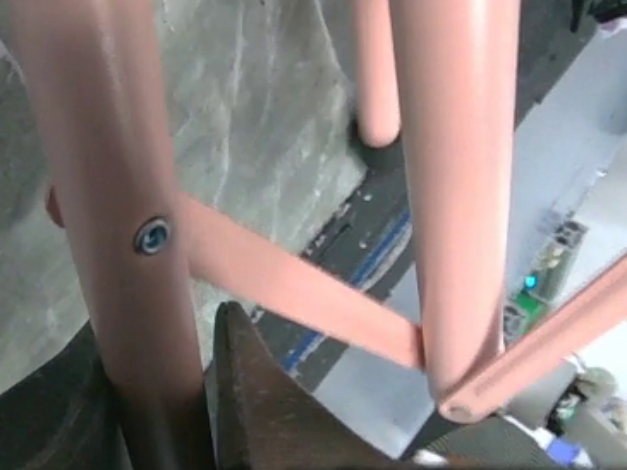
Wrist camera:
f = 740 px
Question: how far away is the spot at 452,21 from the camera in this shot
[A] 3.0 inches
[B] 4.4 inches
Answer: B

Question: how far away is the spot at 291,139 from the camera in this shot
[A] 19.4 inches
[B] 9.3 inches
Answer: B

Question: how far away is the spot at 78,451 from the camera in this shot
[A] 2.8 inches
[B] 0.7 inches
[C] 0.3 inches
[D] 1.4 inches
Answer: A

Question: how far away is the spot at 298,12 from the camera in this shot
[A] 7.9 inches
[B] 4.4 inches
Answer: A

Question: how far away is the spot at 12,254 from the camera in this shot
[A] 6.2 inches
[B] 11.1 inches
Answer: A

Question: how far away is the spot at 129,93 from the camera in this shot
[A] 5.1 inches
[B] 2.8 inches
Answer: B

